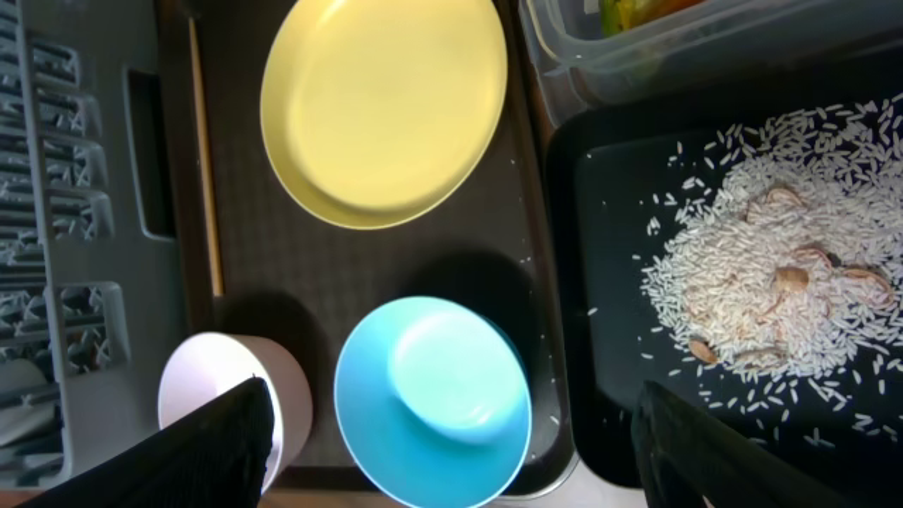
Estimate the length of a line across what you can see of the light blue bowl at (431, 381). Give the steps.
Physical size: about 11.6 cm
Opposite edges: (335, 402), (529, 402)
Size in the image = 529 - 335 = 194 px
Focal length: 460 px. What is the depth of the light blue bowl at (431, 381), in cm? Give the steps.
Depth = focal length * physical size / size in the image = 460 * 11.6 / 194 = 27.5 cm
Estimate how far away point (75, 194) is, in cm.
33.2
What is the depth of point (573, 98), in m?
0.263
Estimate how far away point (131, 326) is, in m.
0.345
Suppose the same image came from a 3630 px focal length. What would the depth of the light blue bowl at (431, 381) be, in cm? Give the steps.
Depth = focal length * physical size / size in the image = 3630 * 11.6 / 194 = 217.1 cm
